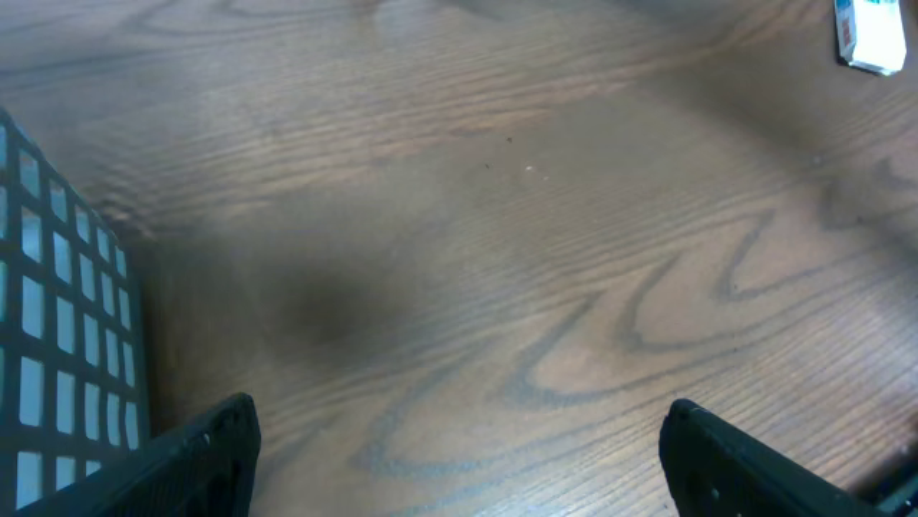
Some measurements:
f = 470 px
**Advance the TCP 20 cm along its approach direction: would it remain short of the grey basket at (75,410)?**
no

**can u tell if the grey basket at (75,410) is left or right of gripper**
left

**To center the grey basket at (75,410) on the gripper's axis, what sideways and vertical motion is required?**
16.9 cm to the left, 7.6 cm down

